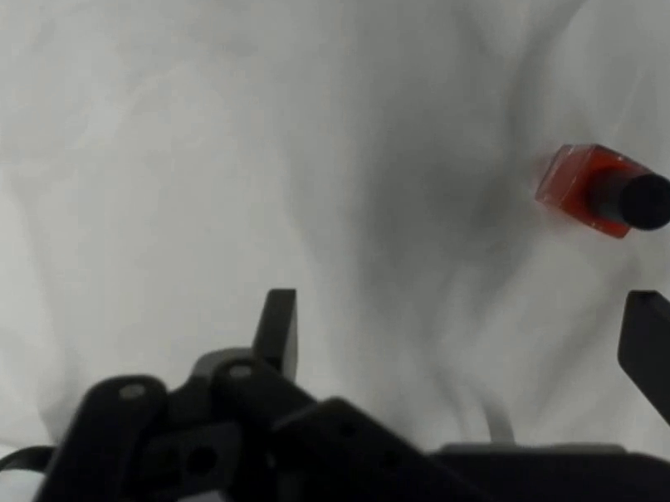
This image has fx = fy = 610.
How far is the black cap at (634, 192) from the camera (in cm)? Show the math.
Physical size ≈ 1.6 cm
Edges: (625, 223), (641, 172)
Size in the image = √((641 - 625)² + (223 - 172)²) = 53 px
Depth = focal length · physical size / size in the image = 610 · 1.6 / 53 = 18.4 cm
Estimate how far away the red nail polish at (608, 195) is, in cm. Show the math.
Physical size ≈ 2.7 cm
Edges: (593, 227), (628, 158)
Size in the image = √((628 - 593)² + (227 - 158)²) = 77 px
Depth = focal length · physical size / size in the image = 610 · 2.7 / 77 = 21.4 cm
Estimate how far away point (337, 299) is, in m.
0.275
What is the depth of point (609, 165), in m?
0.215
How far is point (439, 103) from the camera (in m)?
0.259
